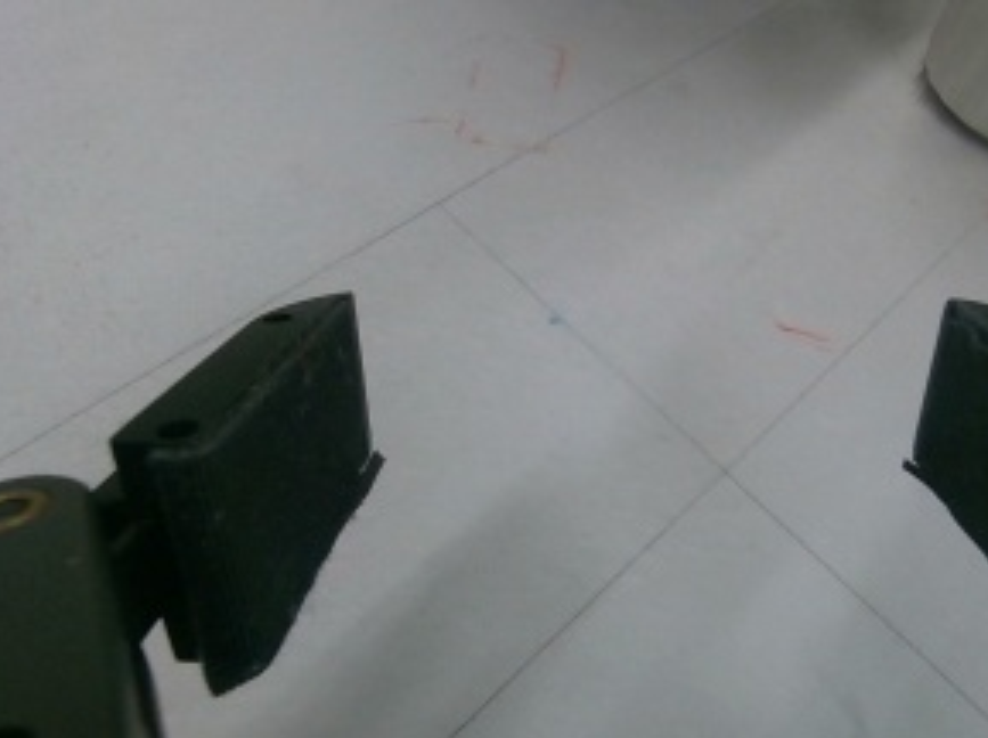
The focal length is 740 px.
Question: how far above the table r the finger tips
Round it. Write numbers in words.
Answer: five centimetres

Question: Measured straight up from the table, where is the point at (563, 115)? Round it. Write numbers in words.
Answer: zero centimetres

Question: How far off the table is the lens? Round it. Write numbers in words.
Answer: fourteen centimetres

